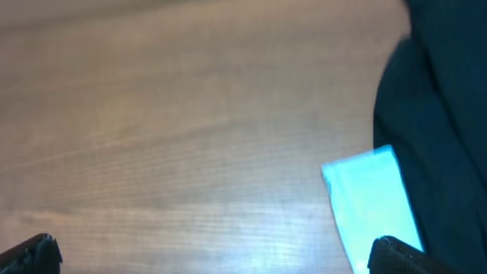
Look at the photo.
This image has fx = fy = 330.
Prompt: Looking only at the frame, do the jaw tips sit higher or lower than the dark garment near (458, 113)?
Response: lower

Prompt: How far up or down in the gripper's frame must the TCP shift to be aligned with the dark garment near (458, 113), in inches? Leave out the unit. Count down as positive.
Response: 2.7

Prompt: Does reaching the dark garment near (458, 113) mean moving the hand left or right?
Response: right

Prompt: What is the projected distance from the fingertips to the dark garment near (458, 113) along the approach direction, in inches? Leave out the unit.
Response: 11.2

